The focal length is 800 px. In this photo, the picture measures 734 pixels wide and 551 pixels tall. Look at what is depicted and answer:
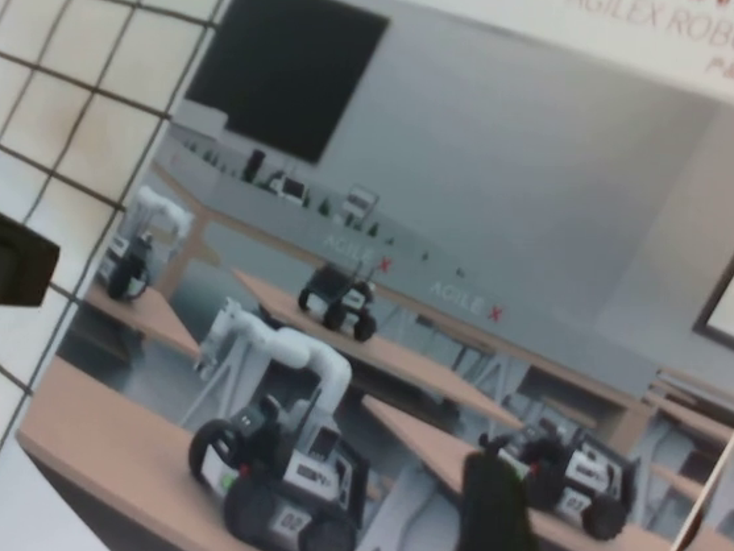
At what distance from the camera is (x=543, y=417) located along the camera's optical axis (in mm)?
221

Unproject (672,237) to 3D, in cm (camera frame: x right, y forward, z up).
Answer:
(8.2, 21.9, 1.0)

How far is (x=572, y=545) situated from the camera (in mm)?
209

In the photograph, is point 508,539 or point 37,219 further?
point 37,219

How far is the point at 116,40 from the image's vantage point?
357 mm

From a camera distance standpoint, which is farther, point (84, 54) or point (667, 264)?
point (84, 54)

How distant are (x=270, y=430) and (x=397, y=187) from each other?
0.089m

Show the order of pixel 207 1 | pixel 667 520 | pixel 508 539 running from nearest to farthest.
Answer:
pixel 508 539, pixel 667 520, pixel 207 1

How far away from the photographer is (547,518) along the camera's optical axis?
21.3 centimetres

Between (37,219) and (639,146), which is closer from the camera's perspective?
(639,146)

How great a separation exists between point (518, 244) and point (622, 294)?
0.111 ft

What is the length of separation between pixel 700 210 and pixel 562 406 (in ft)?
0.211

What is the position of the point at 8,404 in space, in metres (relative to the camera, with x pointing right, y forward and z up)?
(-0.152, 0.337, -0.054)

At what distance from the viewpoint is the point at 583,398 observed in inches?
8.57

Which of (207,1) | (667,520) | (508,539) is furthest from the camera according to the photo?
(207,1)

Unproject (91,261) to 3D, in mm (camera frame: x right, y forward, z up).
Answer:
(-115, 333, 6)

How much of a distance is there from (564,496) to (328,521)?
0.072 meters

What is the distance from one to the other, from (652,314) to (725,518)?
54 mm

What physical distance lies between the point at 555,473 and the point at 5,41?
0.344 m

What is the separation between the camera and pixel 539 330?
228 millimetres

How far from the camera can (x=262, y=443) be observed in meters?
0.257

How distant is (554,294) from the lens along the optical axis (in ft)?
0.756

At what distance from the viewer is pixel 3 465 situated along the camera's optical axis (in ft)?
1.073
